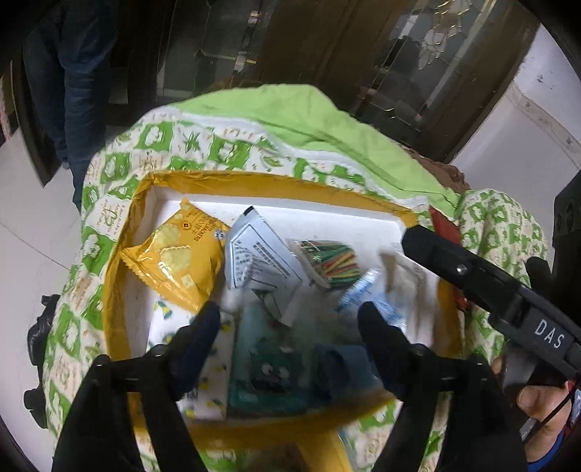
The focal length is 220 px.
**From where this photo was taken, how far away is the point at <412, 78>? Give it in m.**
0.607 m

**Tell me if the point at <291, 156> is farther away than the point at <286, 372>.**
yes

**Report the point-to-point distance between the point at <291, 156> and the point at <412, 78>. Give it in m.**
0.835 m

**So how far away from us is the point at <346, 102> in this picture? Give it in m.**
0.763 m

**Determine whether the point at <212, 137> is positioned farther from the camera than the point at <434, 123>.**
no

